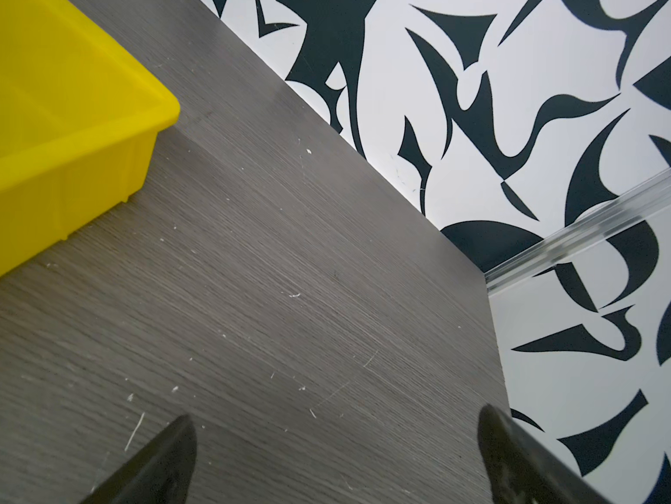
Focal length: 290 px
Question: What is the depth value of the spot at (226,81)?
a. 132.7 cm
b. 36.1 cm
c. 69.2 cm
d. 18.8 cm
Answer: b. 36.1 cm

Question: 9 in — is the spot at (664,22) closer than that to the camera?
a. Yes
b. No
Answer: b. No

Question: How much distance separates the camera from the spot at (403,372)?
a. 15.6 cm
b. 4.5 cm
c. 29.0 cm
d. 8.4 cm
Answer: c. 29.0 cm

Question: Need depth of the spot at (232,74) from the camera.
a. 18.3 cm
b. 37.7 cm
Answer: b. 37.7 cm

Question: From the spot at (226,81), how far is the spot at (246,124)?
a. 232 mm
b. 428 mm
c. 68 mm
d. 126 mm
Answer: c. 68 mm

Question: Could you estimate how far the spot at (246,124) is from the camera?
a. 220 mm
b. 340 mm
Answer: b. 340 mm

